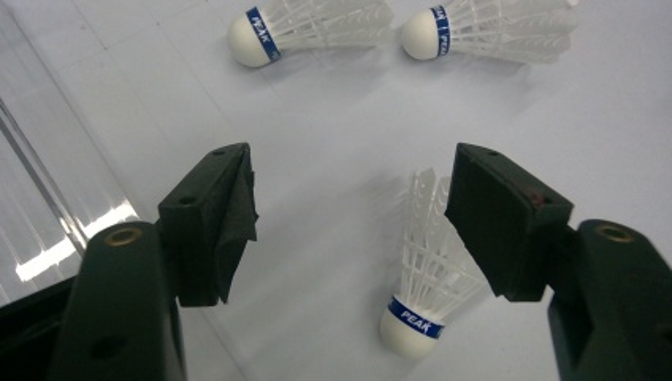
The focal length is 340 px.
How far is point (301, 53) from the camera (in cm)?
19.4
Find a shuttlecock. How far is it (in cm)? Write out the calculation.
Location: (517, 30)
Endpoints: (403, 31), (569, 31)
Span in pixels = 569 − 403 = 166 px
True span ≈ 8.1 cm
Distance = focal length × true span ÷ span in pixels = 340 × 8.1 ÷ 166 = 16.6 cm
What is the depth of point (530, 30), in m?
0.171
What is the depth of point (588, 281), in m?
0.061
